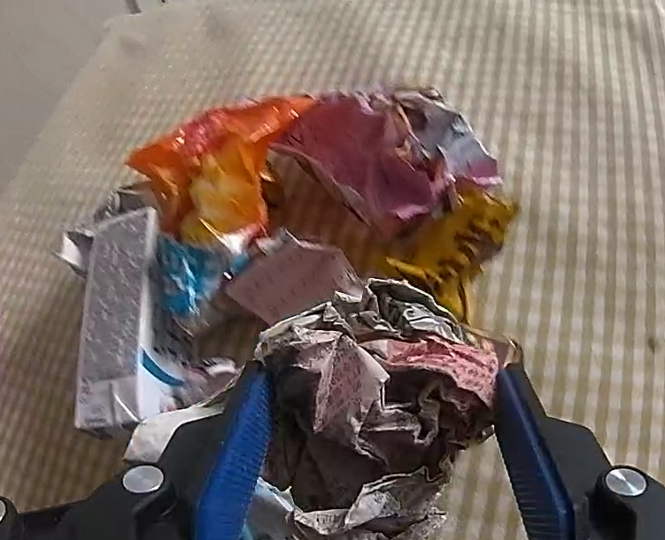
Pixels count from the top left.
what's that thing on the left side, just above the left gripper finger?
it's a small grey and white box.

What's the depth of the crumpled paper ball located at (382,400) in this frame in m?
0.109 m

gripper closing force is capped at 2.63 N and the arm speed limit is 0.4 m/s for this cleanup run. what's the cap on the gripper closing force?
2.63 N

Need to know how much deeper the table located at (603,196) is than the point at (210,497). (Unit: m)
0.180 m

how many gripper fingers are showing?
two gripper fingers are showing.

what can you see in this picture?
there's a crumpled ball of printed paper between two blue-padded gripper fingers, a small grey and white box, and several shiny crumpled wrappers on a checked cloth.

